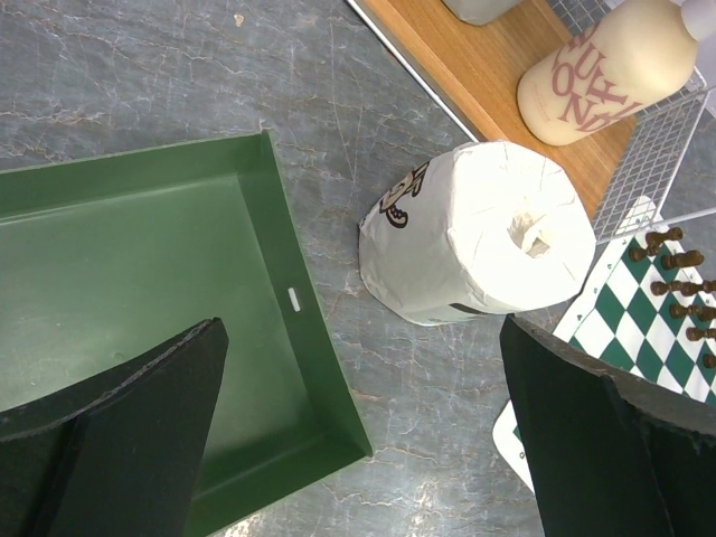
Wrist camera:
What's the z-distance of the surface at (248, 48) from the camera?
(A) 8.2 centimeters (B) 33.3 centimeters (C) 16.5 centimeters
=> B
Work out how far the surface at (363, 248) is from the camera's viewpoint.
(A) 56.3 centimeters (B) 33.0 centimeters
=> B
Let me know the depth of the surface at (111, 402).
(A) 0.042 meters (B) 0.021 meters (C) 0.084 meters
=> C
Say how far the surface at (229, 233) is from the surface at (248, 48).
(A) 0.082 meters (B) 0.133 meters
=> B
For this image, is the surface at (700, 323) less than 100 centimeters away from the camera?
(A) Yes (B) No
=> A
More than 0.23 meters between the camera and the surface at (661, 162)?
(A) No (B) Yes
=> B
